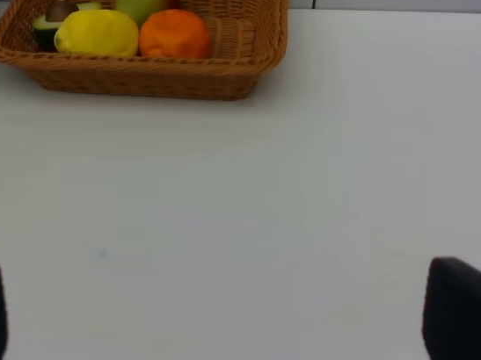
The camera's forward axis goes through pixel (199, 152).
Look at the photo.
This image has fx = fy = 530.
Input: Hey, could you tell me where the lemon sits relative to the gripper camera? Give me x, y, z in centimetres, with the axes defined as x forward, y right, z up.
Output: (53.3, -10.2, 12.0)
